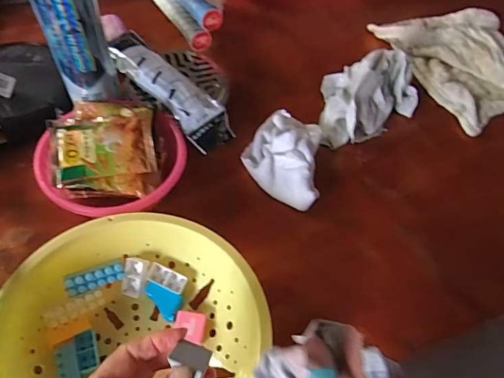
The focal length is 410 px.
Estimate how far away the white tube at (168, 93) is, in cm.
55.0
